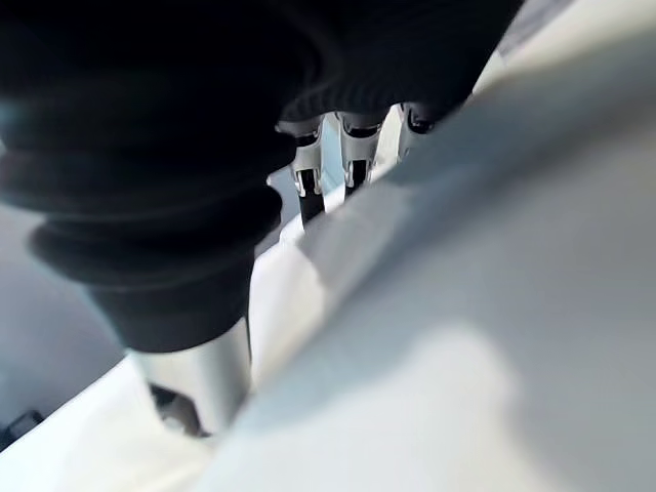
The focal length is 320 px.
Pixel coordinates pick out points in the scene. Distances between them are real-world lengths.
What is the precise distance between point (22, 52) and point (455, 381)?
0.111m

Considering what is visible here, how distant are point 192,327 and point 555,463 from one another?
0.107 m

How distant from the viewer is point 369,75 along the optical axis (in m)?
0.086

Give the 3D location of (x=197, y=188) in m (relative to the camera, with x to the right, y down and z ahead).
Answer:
(-0.023, -0.014, 0.064)

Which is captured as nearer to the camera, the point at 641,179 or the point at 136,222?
the point at 136,222

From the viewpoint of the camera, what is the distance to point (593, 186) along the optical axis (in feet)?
0.401

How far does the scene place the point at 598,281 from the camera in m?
0.105

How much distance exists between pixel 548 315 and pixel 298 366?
9.3 cm

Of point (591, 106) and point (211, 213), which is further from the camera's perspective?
point (591, 106)

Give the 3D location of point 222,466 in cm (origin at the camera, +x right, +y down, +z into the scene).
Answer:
(-3.7, 8.5, 13.5)

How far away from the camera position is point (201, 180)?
63 mm

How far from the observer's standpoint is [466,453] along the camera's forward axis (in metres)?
0.088

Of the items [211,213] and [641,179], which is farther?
[641,179]

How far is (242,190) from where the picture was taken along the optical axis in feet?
0.239

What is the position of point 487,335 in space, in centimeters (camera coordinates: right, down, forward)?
(5.4, 2.3, 10.0)

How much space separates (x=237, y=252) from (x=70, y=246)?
0.114ft

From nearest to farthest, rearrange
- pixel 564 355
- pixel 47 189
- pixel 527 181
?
pixel 47 189, pixel 564 355, pixel 527 181

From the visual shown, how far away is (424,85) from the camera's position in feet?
0.318

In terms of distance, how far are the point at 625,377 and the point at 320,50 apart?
11.8 centimetres

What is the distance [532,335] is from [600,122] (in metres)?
0.101

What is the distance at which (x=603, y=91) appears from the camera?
0.467 ft

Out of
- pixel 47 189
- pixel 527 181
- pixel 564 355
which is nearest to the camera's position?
pixel 47 189

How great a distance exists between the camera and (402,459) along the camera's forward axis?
96 mm
